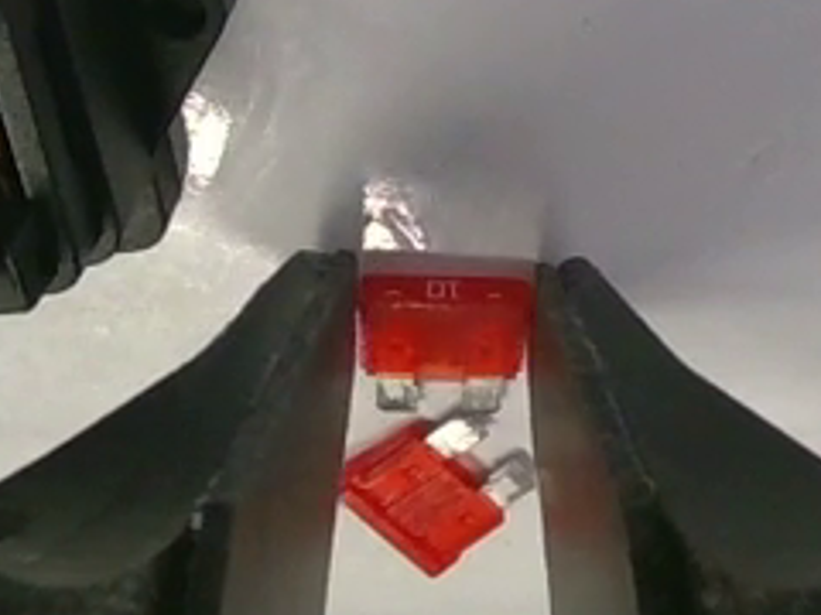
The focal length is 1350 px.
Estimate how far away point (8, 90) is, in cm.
11.2
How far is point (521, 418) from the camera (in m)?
0.163
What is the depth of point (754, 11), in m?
0.136
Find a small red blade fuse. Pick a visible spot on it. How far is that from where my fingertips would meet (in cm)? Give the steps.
Where the fingertips would meet: at (413, 285), depth ≈ 14.9 cm
Small red blade fuse: at (412, 486), depth ≈ 16.4 cm
Ahead = object depth − fingertip depth = 16.4 − 14.9 = 1.5 cm
Right of the fingertips ≈ -0.1 cm
Down from the fingertips ≈ 2.7 cm
Distance = √(ahead² + right² + down²) = √(1.5² + (-0.1)² + 2.7²) = 3.1 cm
